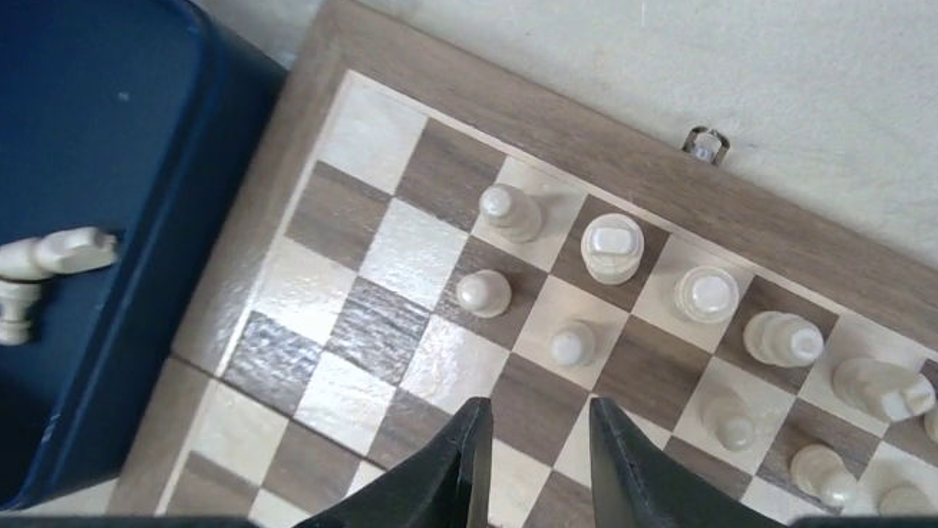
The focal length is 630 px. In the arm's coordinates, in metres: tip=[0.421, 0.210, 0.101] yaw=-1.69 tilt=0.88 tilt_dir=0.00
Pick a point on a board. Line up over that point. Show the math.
Board: pixel (334, 356)
Spot straight below the gripper: (568, 385)
Error right in the image: about -0.084 m
Error up in the image: about 0.009 m
Image right, in the arm's axes = (cos(yaw), sin(yaw)) = (cos(-1.69), sin(-1.69)) = (-0.119, -0.993)
Image up, in the arm's axes = (-sin(yaw), cos(yaw)) = (0.993, -0.119)
Move = error right * image right + error up * image up = -0.084 * (-0.119, -0.993) + 0.009 * (0.993, -0.119) = (0.019, 0.082) m
Goal = tip + move = (0.421, 0.210) + (0.019, 0.082) = (0.440, 0.292) m
Length of the move = sqrt(0.019^2 + 0.082^2) = 0.084 m
Lined up before moving (within 0.02 m)? 0.084 >= 0.02, so no
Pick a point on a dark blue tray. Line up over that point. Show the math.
Dark blue tray: pixel (102, 98)
Spot straight below the gripper: (568, 385)
Error right in the image: about -0.194 m
Error up in the image: about 0.114 m
Image right, in the arm's axes = (cos(yaw), sin(yaw)) = (cos(-1.69), sin(-1.69)) = (-0.119, -0.993)
Image up, in the arm's axes = (-sin(yaw), cos(yaw)) = (0.993, -0.119)
Move = error right * image right + error up * image up = -0.194 * (-0.119, -0.993) + 0.114 * (0.993, -0.119) = (0.136, 0.179) m
Goal = tip + move = (0.421, 0.210) + (0.136, 0.179) = (0.557, 0.389) m
Length of the move = sqrt(0.136^2 + 0.179^2) = 0.225 m
Lined up before moving (within 0.02 m)? 0.225 >= 0.02, so no
